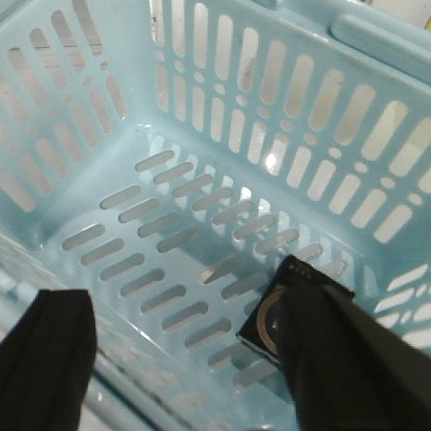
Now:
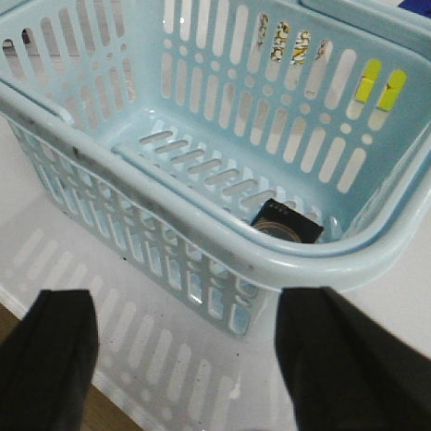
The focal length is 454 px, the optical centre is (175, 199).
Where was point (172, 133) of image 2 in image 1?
[174, 153]
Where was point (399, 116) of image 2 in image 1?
out of view
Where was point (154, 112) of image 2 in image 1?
[151, 127]
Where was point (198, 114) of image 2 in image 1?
[203, 133]
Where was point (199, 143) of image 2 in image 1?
[206, 167]
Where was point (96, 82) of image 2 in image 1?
[74, 113]
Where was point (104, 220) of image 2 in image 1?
hidden
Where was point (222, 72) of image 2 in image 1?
[229, 97]
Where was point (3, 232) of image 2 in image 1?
out of view
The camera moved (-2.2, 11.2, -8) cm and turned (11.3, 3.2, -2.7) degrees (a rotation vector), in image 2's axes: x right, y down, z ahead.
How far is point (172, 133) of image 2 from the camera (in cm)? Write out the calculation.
Match in image 1: (174, 153)
Lens distortion: small
Corrected for the turn = (174, 153) rotated by (-11.3, -3.2, 2.7) degrees = (149, 242)
Parallax in y = 242 - 133 = 109 px
Pixels from centre = 242 - 199 = 43 px
Depth = (focal length * move down - pixels from centre * move ahead) / parallax = (454 * 11.2 - 43 * (-8)) / 109 = (5084.8 - (-344)) / 109 = 5428.8 / 109 = 49.8 cm
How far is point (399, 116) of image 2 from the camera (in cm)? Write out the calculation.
Match in image 1: out of view, so can't triangulate
Estimated depth: about 33.5 cm
